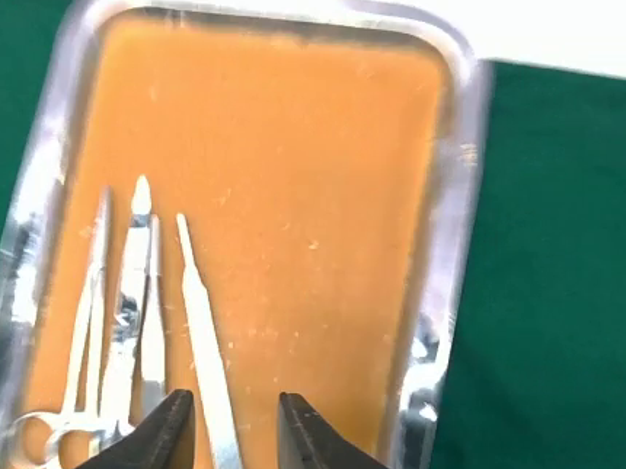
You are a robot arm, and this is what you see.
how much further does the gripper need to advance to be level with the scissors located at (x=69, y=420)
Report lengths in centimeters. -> 4.6 cm
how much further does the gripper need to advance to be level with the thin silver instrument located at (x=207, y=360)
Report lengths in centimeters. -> 6.3 cm
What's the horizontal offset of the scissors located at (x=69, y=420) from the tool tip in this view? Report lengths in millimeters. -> left by 69 mm
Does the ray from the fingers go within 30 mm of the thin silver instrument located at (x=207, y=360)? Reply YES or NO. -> NO
